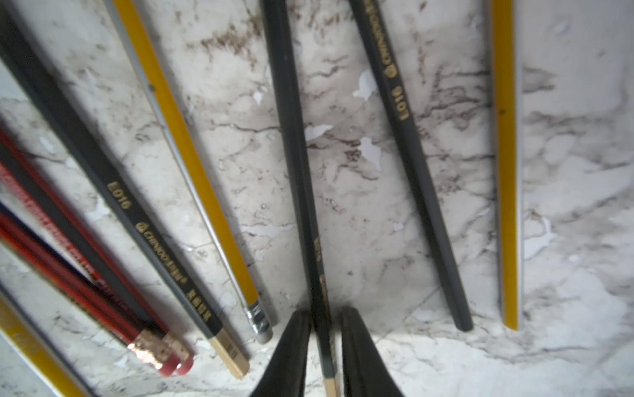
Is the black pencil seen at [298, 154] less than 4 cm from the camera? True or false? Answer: False.
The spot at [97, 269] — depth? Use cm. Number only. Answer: 8.2
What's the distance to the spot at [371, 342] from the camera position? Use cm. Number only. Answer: 7.4
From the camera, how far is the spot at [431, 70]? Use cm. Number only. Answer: 6.9
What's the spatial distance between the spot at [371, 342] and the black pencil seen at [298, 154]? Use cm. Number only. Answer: 6.3
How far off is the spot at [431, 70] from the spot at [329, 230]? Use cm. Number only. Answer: 6.0
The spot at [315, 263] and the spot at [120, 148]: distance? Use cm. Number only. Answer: 7.6
